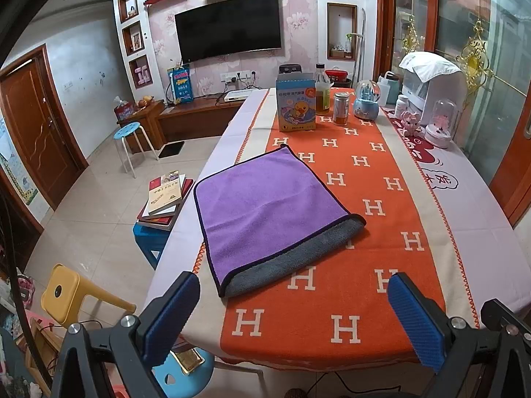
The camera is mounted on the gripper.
Query: In terms of depth, which comes first from the camera: the white appliance @ (x=431, y=79) or the blue stool @ (x=131, y=128)?
(A) the blue stool (B) the white appliance
Result: B
Query: Is the purple towel @ (x=269, y=217) or the orange H-patterned runner @ (x=326, y=316) the nearer one?
(A) the purple towel (B) the orange H-patterned runner
Result: B
Query: Teleop here, how wide is the purple towel @ (x=269, y=217) so I can set the jaws?
(A) 0.193 metres (B) 0.434 metres (C) 0.289 metres
Result: C
